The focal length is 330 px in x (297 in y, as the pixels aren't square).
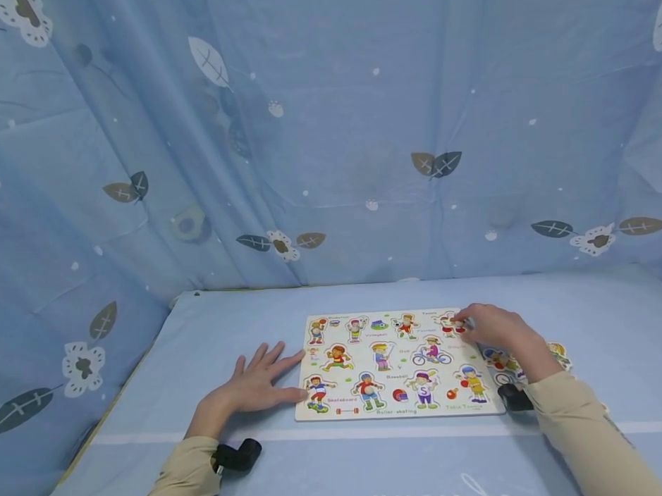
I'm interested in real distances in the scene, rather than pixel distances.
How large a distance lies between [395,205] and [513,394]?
1.194 feet

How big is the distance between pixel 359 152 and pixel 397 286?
16.09 inches

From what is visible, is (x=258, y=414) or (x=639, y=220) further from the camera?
(x=639, y=220)

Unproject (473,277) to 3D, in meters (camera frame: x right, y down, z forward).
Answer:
(0.317, 0.073, 0.735)

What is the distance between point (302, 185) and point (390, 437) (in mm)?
442

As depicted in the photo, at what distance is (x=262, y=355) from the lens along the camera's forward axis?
1.911 feet

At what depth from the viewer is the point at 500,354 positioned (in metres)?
0.540

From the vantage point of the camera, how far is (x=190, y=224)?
2.240 feet

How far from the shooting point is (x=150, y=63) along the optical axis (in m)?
0.494

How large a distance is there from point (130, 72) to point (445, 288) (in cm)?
75.3

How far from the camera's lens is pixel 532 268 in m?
0.699

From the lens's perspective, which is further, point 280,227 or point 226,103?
point 280,227

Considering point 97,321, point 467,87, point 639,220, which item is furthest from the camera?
point 639,220

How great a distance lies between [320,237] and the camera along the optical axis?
2.169 ft

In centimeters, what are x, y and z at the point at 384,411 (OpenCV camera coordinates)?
(7.7, 26.2, 47.9)

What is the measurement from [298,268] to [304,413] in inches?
12.85

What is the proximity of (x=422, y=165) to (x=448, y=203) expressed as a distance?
0.337ft

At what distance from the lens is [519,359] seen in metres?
0.430

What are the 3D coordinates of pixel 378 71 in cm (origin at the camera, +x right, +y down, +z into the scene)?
(6.6, -27.3, 46.3)

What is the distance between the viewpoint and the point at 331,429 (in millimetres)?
462

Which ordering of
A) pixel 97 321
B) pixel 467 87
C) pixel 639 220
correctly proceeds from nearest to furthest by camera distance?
1. pixel 467 87
2. pixel 97 321
3. pixel 639 220

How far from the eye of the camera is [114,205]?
576 mm

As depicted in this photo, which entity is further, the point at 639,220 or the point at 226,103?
the point at 639,220
